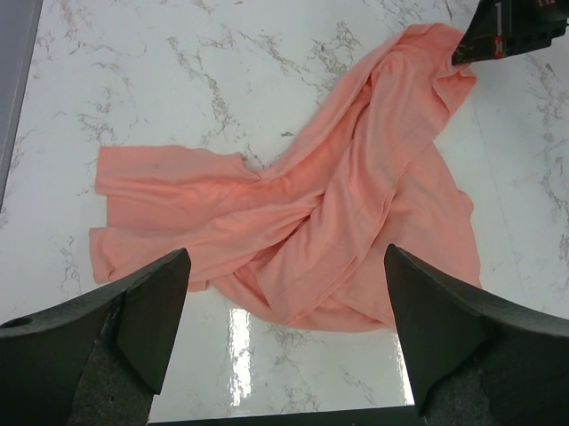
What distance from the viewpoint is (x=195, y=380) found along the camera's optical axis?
1.140 ft

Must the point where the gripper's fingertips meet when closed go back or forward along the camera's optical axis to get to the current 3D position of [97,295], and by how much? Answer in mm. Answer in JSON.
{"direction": "back", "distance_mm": 57}

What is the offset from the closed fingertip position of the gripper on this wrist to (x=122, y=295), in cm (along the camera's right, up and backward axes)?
(-4.3, -0.3, 5.6)

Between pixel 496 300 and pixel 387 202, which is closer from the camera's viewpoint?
pixel 496 300

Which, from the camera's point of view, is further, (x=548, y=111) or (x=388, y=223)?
(x=548, y=111)

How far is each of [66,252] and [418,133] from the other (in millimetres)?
426

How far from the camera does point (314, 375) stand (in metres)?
0.35

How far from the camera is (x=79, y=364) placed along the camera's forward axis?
0.07 meters

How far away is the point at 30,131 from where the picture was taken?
43.8 cm

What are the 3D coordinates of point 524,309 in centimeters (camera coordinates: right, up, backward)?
(5.7, -2.3, -8.4)

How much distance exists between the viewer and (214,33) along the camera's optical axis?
1.576ft

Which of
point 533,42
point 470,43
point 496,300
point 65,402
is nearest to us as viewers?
point 65,402

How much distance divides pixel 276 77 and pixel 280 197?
6.69 inches

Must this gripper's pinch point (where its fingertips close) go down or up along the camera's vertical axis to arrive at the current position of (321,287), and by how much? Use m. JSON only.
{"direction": "down", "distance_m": 0.054}

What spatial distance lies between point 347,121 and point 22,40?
0.47 meters

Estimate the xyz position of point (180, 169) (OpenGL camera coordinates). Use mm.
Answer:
(-127, 52, -404)

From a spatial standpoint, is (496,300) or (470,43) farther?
(470,43)

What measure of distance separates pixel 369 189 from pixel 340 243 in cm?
6.6

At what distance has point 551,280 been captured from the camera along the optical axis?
369 millimetres

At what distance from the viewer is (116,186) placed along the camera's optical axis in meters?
0.41

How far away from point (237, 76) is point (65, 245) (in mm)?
293

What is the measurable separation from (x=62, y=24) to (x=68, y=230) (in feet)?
1.02

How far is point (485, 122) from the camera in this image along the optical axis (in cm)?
42.9

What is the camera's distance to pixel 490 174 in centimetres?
40.7

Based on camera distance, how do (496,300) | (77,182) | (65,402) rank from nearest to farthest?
(65,402)
(496,300)
(77,182)

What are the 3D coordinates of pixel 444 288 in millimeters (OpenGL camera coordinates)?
(43, -21, -97)

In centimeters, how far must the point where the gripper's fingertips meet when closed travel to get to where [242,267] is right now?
22.9
